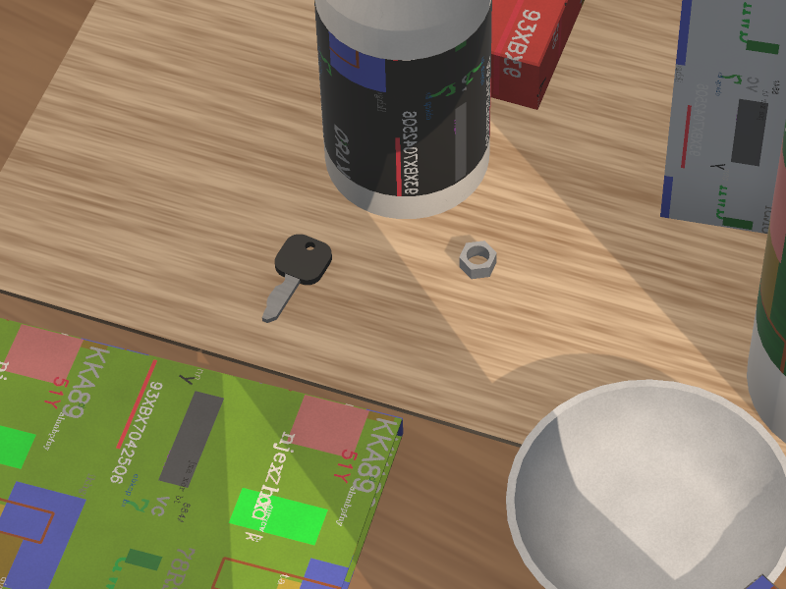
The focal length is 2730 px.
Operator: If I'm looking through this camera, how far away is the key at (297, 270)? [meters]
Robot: about 1.059 m
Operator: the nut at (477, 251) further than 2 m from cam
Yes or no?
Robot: no
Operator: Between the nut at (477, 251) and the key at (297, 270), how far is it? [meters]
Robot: about 0.071 m
